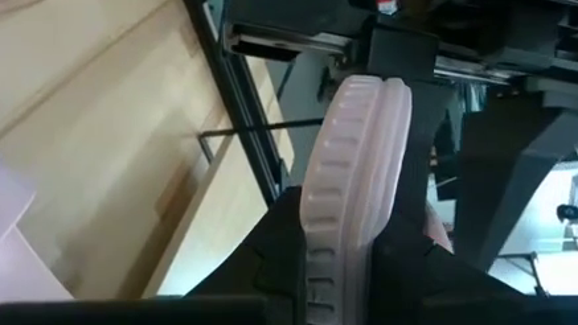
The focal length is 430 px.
What's the range from the camera to the spot at pixel (x=183, y=108) in cm?
=> 48.0
Find the depth of the spot at pixel (x=292, y=247). Answer in cm.
=> 7.3
Along the viewing direction, how far away is the spot at pixel (x=210, y=53) in cm?
=> 53.5
How far does the camera sit from the spot at pixel (x=12, y=64) in cm?
=> 27.9
